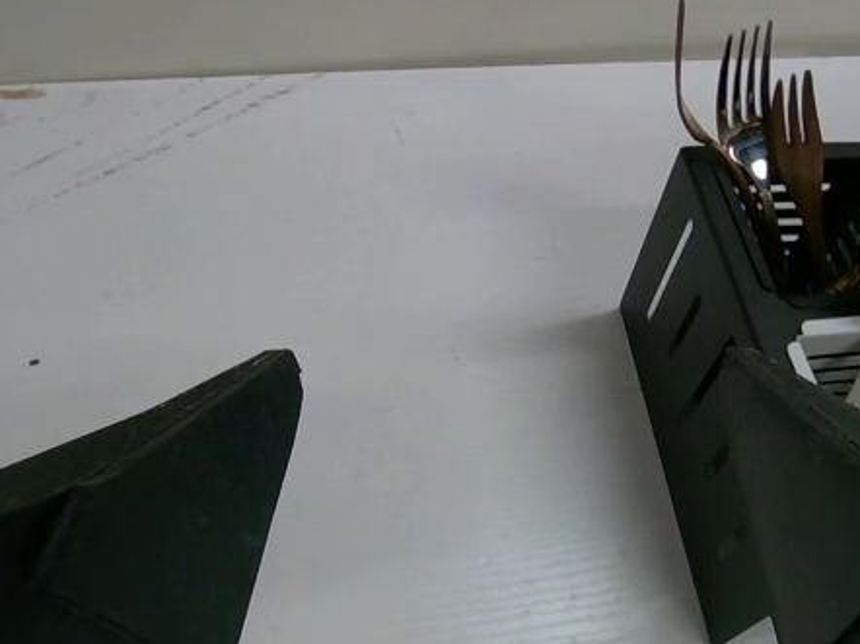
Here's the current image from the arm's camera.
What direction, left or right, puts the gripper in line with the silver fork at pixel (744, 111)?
I'd say right.
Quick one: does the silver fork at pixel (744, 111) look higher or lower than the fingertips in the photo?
In the photo, the silver fork at pixel (744, 111) appears higher than the fingertips.
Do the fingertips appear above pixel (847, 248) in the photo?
No.
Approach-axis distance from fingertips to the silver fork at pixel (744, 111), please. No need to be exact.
The silver fork at pixel (744, 111) is 7 in ahead.
